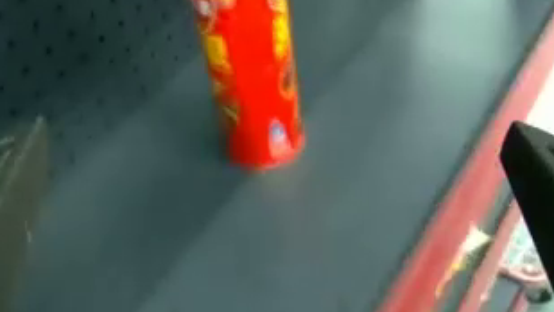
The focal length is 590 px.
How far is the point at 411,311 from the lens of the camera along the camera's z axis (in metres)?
0.406

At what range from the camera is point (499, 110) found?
505 mm

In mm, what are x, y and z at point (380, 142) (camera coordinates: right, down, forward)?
(86, -11, 498)

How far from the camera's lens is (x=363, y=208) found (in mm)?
453

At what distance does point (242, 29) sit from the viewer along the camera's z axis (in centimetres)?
39.8

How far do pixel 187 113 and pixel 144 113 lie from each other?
0.147 ft

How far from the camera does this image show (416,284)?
1.350ft

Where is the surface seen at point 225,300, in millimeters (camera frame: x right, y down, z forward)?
(-37, 103, 414)

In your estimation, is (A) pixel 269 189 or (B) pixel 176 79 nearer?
(A) pixel 269 189

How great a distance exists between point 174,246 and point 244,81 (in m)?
0.138

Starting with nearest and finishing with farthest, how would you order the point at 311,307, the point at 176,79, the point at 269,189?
1. the point at 311,307
2. the point at 269,189
3. the point at 176,79

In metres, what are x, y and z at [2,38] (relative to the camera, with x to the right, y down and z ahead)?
(-0.207, -0.088, 0.429)

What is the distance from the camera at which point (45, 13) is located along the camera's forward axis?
1.489ft

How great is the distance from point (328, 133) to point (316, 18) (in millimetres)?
176

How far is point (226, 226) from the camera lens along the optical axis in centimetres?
45.8

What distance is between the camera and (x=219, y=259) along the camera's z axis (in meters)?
0.438

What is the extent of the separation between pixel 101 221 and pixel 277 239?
150 millimetres

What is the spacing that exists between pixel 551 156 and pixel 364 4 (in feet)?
1.806

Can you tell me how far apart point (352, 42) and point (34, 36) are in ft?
0.998

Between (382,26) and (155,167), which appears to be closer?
(155,167)

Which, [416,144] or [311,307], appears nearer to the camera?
[311,307]

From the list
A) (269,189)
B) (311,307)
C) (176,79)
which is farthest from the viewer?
(176,79)

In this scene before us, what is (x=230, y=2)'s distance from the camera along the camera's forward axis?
1.259 feet
